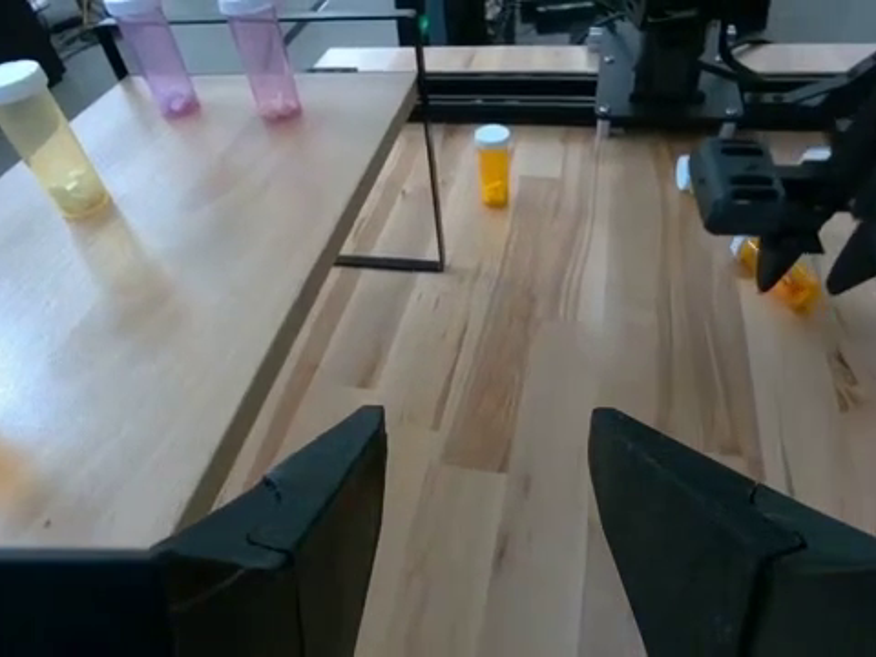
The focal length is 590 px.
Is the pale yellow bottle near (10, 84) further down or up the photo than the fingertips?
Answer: up
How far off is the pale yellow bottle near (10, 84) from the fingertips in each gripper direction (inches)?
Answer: 7.1 inches to the left, 2.7 inches up, 5.9 inches forward
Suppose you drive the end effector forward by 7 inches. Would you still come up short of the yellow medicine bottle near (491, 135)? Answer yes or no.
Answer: yes
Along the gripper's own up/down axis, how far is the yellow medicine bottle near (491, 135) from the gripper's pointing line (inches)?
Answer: 1.7 inches up
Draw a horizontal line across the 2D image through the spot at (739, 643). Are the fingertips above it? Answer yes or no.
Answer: yes
